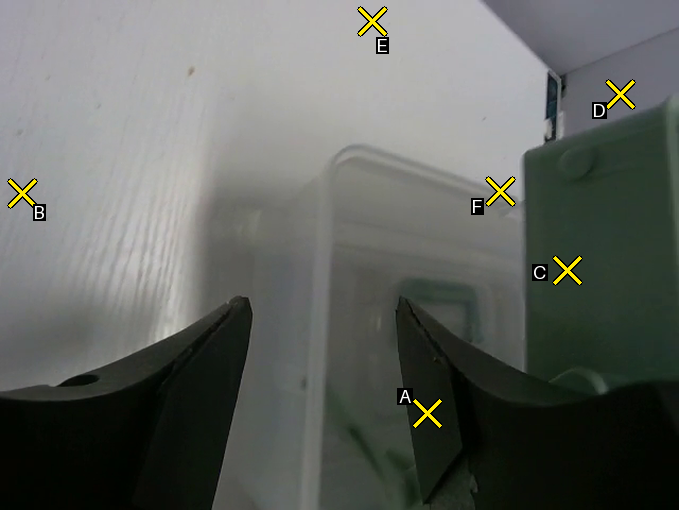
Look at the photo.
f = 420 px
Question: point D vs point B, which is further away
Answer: Out of point D and point B, the one further from the camera is point D.

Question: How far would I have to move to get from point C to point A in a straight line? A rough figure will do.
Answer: Point C and point A are 0.07 m apart.

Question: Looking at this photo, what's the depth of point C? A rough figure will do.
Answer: The depth of point C is 0.13 m.

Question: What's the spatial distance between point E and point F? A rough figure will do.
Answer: In the real scene, point E and point F are separated by 0.23 m, point to point.

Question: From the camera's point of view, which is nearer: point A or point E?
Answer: For point A versus point E, closer to the camera is point A.

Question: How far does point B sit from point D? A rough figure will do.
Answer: The vector from point D to point B has a length of 0.68 m.

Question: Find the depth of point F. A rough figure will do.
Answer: Point F sits 0.48 m from the camera.

